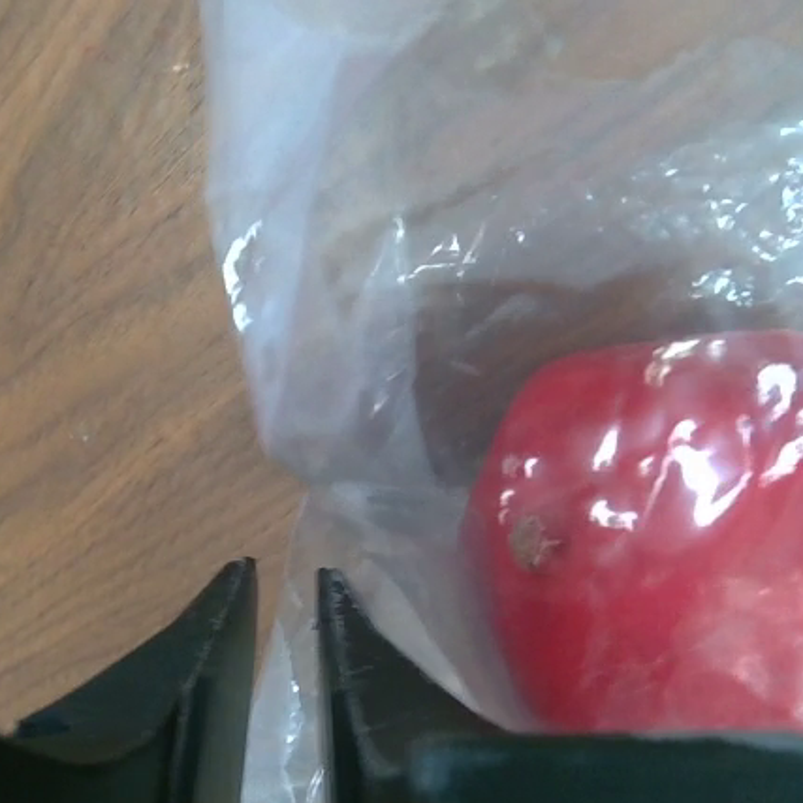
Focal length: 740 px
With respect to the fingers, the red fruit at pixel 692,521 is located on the right.
